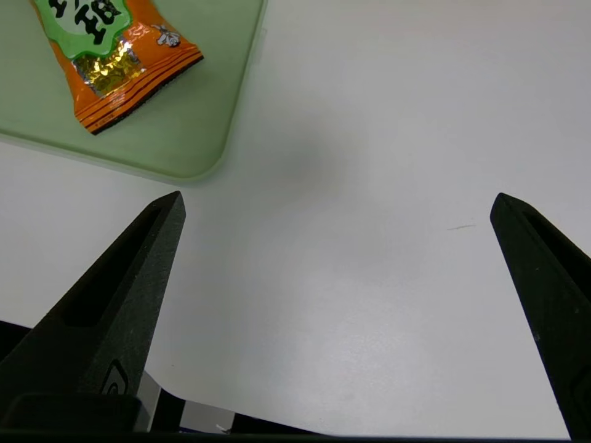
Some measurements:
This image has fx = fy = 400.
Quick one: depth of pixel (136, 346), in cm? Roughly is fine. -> 9 cm
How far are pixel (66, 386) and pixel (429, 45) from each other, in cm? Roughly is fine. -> 35 cm
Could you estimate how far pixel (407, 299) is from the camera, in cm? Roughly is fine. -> 32 cm
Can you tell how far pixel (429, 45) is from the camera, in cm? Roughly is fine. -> 33 cm
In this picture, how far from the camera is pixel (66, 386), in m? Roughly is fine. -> 0.06 m
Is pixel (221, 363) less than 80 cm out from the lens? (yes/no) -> yes
